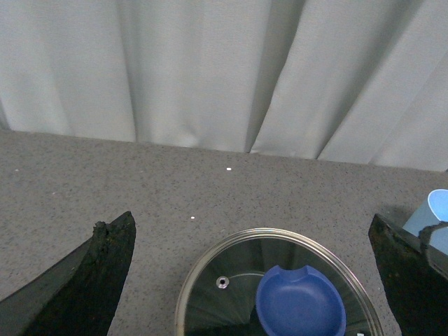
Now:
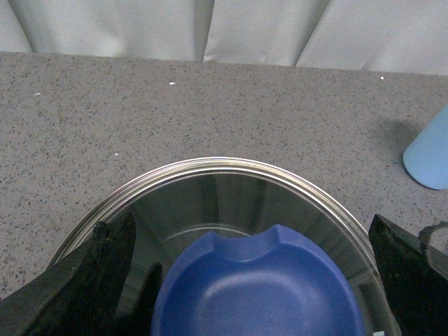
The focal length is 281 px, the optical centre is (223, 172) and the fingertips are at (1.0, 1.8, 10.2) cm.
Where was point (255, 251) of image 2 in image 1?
[297, 277]
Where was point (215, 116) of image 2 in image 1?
[259, 195]
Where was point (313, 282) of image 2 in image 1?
[324, 294]
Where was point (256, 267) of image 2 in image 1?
[297, 284]
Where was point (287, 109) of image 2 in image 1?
[310, 192]
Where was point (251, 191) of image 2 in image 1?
[285, 250]
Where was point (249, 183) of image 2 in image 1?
[284, 244]
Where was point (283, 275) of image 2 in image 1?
[310, 289]
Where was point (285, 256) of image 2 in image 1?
[311, 280]
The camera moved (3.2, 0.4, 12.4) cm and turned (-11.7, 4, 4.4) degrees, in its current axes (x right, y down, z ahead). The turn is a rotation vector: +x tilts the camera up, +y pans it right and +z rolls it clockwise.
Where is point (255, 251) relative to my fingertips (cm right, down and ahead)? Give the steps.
In image 1: (297, 277)
Lens distortion: small
With the camera's turn undone = (297, 277) rotated by (11.7, -4, -4.4) degrees = (278, 210)
Shift in y = 210 - 251 = -41 px
Pixels from centre = 210 - 172 = 38 px
Depth = (focal length * move down - pixels from centre * move ahead) / shift = (281 * 0.4 - 38 * 12.4) / (-41) = (112.4 - 471.2) / (-41) = -358.8 / (-41) = 8.8 cm
Right of the camera = (x - centre x) * depth / focal length = (255 - 223) * 8.8 / 281 = 1.0 cm
Down from the camera = (y - centre y) * depth / focal length = (251 - 172) * 8.8 / 281 = 2.5 cm
From the fingertips = (right, down, depth) - fingertips = (1.0, 2.5, 8.8) - (1.0, 1.8, 10.2) = (0.0, 0.7, -1.4) cm
Is that point where the fingertips would close? yes
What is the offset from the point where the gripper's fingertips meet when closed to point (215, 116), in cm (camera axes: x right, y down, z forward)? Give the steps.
In image 1: (259, 195)
Lens distortion: small
With the camera's turn undone = (259, 195) rotated by (11.7, -4, -4.4) degrees = (239, 135)
Shift in x = 239 - 215 = 24 px
Pixels from centre = 239 - 223 = 16 px
Depth = (focal length * move right - pixels from centre * move ahead) / shift = (281 * 3.2 - 16 * 12.4) / 24 = (899.2 - 198.4) / 24 = 700.8 / 24 = 29.2 cm
Right of the camera = (x - centre x) * depth / focal length = (215 - 223) * 29.2 / 281 = -0.8 cm
Down from the camera = (y - centre y) * depth / focal length = (116 - 172) * 29.2 / 281 = -5.8 cm
From the fingertips = (right, down, depth) - fingertips = (-0.8, -5.8, 29.2) - (1.0, 1.8, 10.2) = (-1.8, -7.6, 19.0) cm
Is that point where the fingertips would close? no
